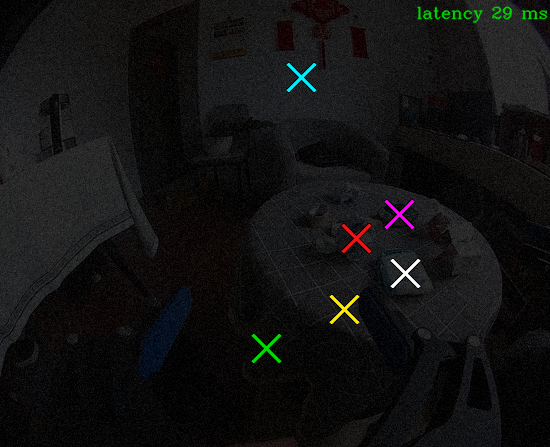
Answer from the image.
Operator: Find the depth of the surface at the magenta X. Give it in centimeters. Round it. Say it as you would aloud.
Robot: thirty-three centimetres
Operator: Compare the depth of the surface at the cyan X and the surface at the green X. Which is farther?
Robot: the surface at the cyan X
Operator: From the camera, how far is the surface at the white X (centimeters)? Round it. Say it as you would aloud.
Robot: twenty-one centimetres
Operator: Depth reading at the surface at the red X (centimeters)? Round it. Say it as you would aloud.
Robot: twenty-four centimetres
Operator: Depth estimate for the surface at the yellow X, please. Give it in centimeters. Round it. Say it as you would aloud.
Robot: nineteen centimetres
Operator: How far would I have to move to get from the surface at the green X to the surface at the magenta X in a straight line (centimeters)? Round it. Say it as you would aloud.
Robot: thirty centimetres
